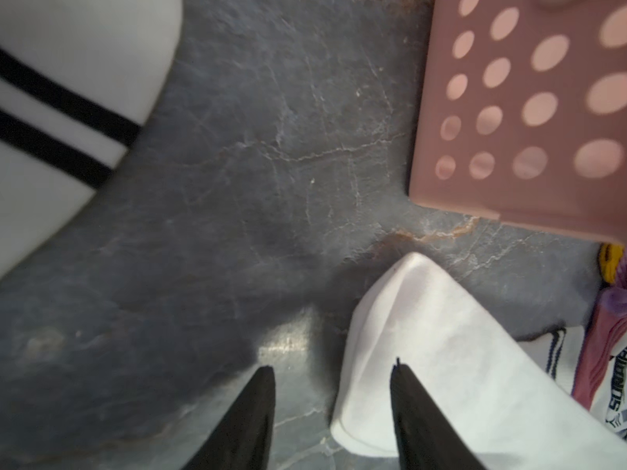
Tell me: the point at (459, 261) or the point at (267, 431), which is nearer the camera? Reply in plain English. -> That would be the point at (267, 431).
Camera distance of the point at (64, 440)? Reply in plain English. -> Looks like 84 millimeters.
The point at (526, 402) — depth? Reply in plain English. -> It's 156 millimeters away.
distance from camera to the point at (415, 128)? Reply in plain English. -> The point at (415, 128) sits about 125 millimeters away.
